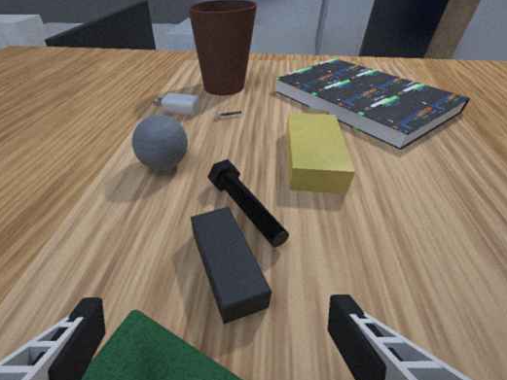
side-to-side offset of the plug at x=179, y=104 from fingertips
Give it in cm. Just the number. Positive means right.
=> -4.6
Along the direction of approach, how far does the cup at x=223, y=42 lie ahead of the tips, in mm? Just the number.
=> 292
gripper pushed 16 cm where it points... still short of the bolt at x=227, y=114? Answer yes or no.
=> Yes
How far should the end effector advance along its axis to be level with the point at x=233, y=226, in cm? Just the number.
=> 9.5
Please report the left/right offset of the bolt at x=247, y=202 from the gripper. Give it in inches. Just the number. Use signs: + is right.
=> 1.0
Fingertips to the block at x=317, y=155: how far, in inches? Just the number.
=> 7.4
